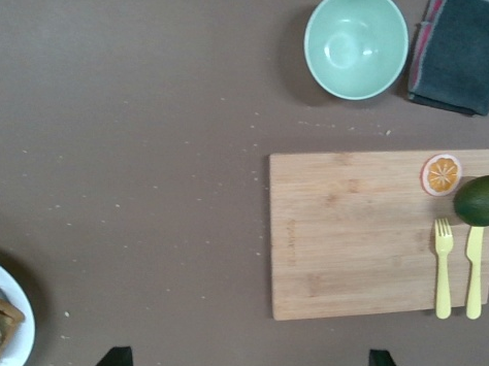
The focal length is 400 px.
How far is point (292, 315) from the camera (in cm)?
57.2
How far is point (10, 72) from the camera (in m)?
0.464
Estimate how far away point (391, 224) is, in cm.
55.1
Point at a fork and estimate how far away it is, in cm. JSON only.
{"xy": [442, 227], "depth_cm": 55.4}
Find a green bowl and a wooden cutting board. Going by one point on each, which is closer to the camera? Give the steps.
Green bowl: pixel (355, 39), depth ≈ 48.4 cm
Wooden cutting board: pixel (353, 212), depth ≈ 54.1 cm
Compare the depths: 48.4 < 54.1
Answer: green bowl
